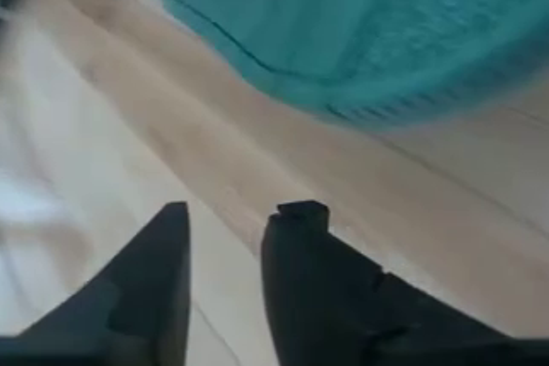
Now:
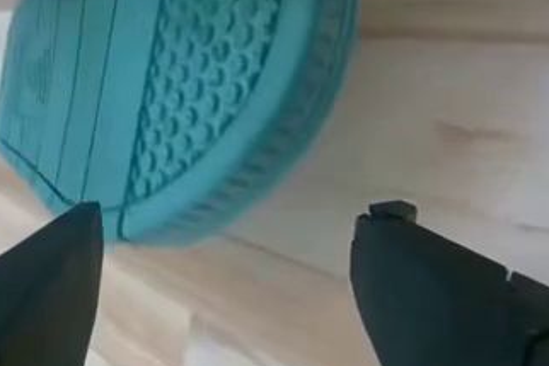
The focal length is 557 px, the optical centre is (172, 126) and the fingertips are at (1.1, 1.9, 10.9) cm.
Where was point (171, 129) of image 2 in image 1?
[410, 18]
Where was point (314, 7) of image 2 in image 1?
out of view
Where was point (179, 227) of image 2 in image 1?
[391, 110]
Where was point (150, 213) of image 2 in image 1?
[364, 91]
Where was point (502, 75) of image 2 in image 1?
out of view
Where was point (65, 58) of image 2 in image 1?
out of view
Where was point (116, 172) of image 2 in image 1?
[331, 48]
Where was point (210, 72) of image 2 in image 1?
out of view
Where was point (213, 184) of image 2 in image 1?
[445, 78]
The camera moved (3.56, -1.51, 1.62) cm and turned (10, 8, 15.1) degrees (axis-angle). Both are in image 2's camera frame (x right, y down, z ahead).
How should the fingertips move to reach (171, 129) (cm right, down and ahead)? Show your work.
Same point in image 1: (410, 18)
Lens distortion: small
With the camera's turn undone = (410, 18) rotated by (-10, -8, -15.1) degrees = (298, 74)
Disparity in x = 298 - 171 = 127 px
Pixels from centre = 298 - 172 = 126 px
Depth = (focal length × move right - pixels from centre × move ahead) / disparity = (557 × 3.56 - 126 × 1.62) / 127 = (1982.92 - 204.12) / 127 = 1778.8 / 127 = 14.0 cm
Right of the camera = (x - centre x) × depth / focal length = (171 - 172) × 14.0 / 557 = 0.0 cm
Down from the camera = (y - centre y) × depth / focal length = (129 - 126) × 14.0 / 557 = 0.1 cm
Offset = (right, down, depth) - fingertips = (0.0, 0.1, 14.0) - (1.1, 1.9, 10.9) = (-1.1, -1.8, 3.1) cm
Would the fingertips close on that exact spot? no
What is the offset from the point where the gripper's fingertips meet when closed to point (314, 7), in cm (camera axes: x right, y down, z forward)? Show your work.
Same point in image 1: out of view, so can't triangulate
Estimated depth ≈ 11.6 cm
Right of the camera = (x - centre x) × depth / focal length = (314 - 172) × 11.6 / 557 = 3.0 cm
Down from the camera = (y - centre y) × depth / focal length = (7 - 126) × 11.6 / 557 = -2.5 cm
Offset = (right, down, depth) - fingertips = (3.0, -2.5, 11.6) - (1.1, 1.9, 10.9) = (1.9, -4.4, 0.7) cm
Would the fingertips close on that exact spot? no
